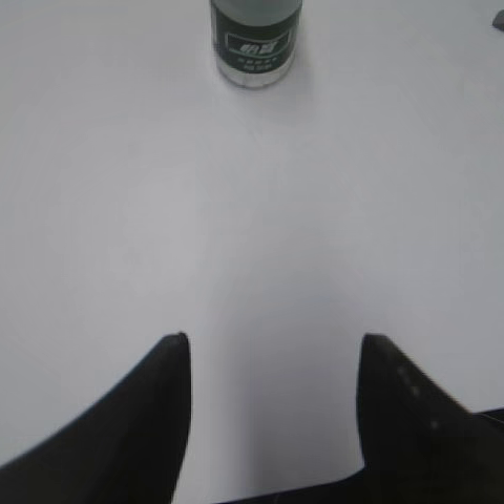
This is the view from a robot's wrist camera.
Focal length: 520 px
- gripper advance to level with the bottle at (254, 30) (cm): 23.5
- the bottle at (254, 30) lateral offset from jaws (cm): left 0.9
